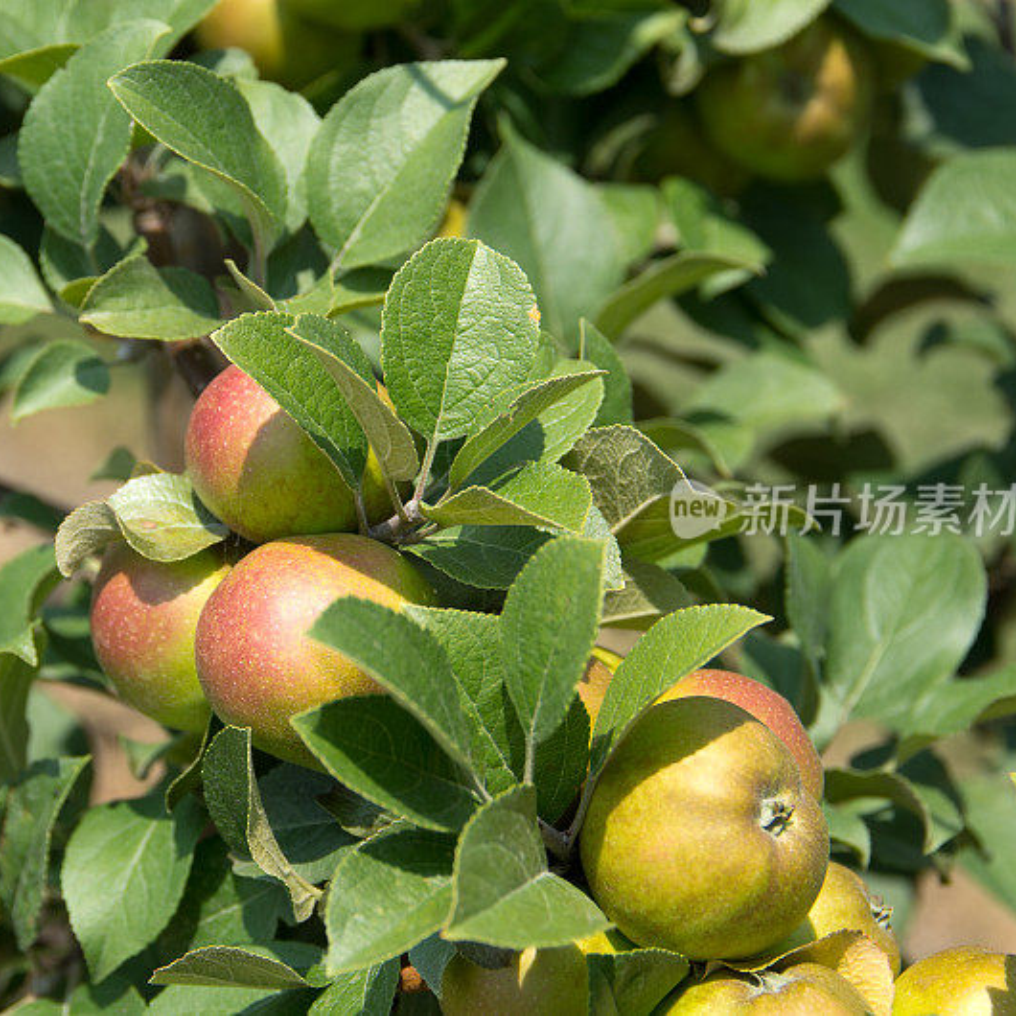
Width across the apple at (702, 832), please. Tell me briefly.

The apple at (702, 832) is roughly 6.0 centimeters across.

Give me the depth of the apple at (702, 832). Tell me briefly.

The camera is separated from the apple at (702, 832) by 47.7 centimeters.

